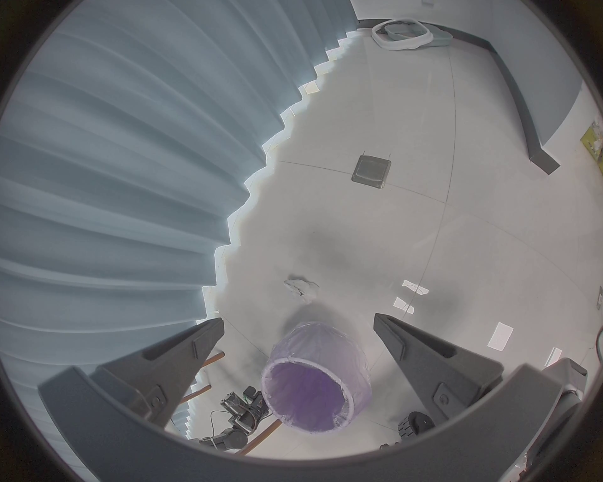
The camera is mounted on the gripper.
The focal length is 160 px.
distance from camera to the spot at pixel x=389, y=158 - 19.8 inches
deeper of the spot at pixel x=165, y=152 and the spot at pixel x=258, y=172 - the spot at pixel x=258, y=172
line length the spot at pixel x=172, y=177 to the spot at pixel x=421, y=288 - 34.2 inches
